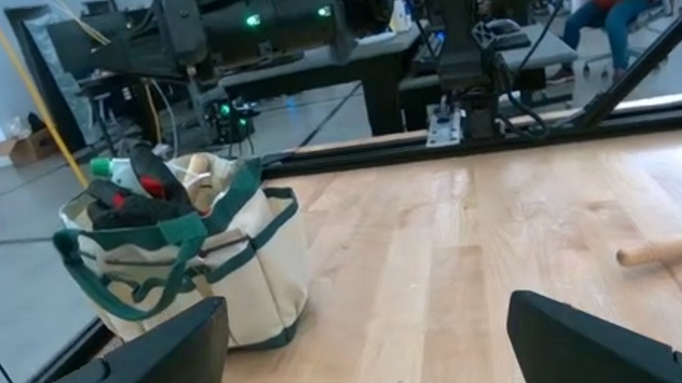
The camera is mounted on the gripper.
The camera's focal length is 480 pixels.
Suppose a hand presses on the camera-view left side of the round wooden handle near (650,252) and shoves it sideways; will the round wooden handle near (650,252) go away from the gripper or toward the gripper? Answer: away from the gripper
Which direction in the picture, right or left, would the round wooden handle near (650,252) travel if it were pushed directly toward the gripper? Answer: left
